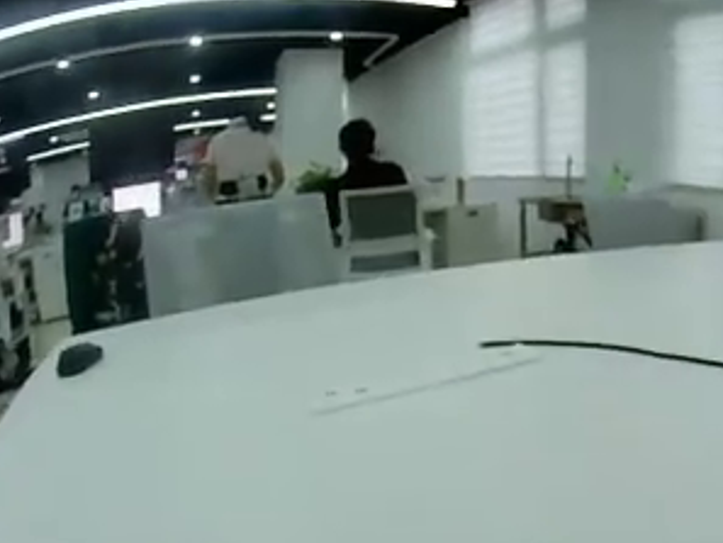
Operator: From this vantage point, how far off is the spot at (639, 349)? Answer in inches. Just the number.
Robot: 23.3
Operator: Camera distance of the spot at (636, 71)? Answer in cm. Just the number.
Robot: 273.9
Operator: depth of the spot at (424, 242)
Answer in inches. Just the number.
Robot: 112.7
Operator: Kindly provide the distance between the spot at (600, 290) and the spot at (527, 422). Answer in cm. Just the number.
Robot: 57.7
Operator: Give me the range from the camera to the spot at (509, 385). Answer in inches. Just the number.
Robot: 21.2
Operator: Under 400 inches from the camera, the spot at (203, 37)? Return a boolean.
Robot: true
